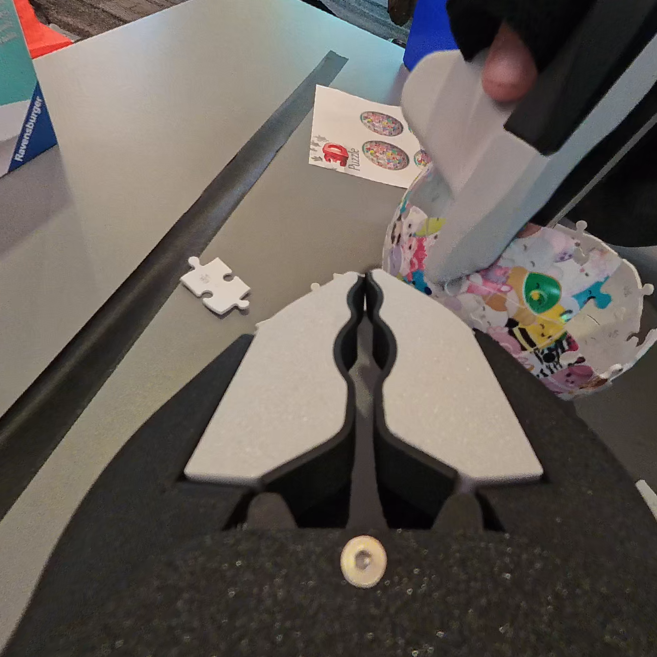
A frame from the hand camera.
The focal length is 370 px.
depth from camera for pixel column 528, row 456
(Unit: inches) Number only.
2.5
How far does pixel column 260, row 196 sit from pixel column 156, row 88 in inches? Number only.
5.5
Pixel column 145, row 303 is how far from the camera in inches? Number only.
7.7
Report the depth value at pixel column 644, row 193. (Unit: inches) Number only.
7.9
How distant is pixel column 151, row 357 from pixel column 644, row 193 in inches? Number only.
11.3
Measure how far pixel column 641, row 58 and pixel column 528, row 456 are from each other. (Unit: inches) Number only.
3.5
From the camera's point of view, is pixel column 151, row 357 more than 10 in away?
nope
